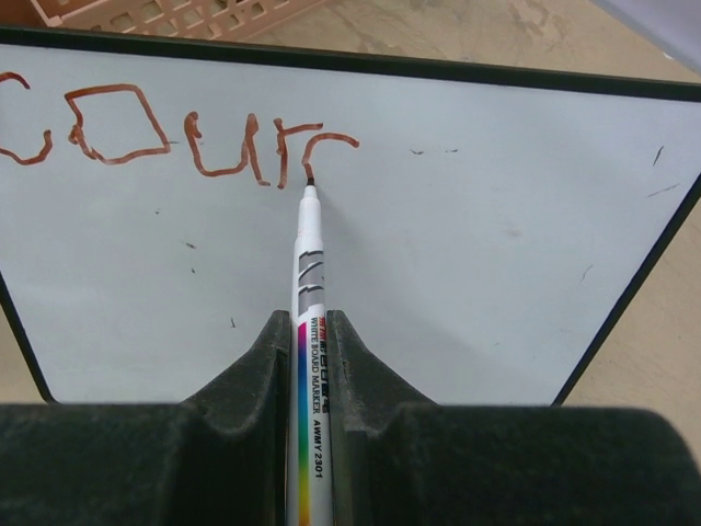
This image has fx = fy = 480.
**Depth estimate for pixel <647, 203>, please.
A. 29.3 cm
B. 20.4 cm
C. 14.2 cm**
B

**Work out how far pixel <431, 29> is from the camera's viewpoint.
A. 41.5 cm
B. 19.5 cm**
A

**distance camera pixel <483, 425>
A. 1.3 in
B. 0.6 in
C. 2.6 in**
A

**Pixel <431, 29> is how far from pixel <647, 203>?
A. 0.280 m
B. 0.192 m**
A

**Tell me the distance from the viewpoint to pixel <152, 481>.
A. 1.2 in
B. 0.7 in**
A

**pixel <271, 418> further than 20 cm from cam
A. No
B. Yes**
A

